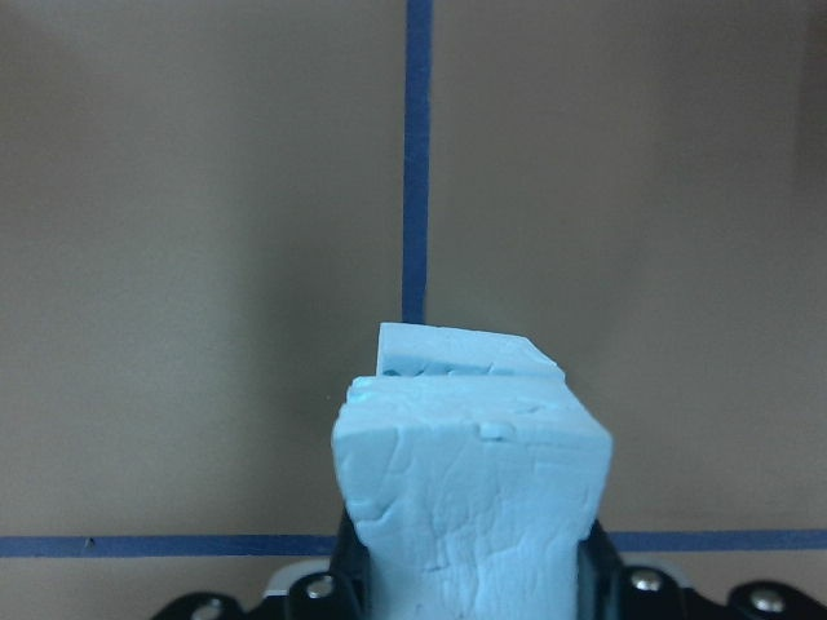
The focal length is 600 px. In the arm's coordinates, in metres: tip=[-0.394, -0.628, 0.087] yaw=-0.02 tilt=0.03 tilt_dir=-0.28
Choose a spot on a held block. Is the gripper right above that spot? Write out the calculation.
Held block: at (472, 496)
Spot straight below the gripper: (463, 527)
Gap right in the picture ≈ 0.001 m
Gap up in the picture ≈ 0.015 m
Picture right, in the arm's axes = (cos(yaw), sin(yaw)) = (cos(-0.02), sin(-0.02)) = (1.000, -0.020)
Picture up, in the arm's axes = (-sin(yaw), cos(yaw)) = (0.020, 1.000)
Move = gap right · picture right + gap up · picture up = 0.001 · (1.000, -0.020) + 0.015 · (0.020, 1.000) = (0.001, 0.015) m
Target = tip + move = (-0.394, -0.628) + (0.001, 0.015) = (-0.393, -0.613) m
Length of the move = √(0.001² + 0.015²) = 0.015 m
Lined up (within 0.02 m)? 0.015 < 0.02, so yes
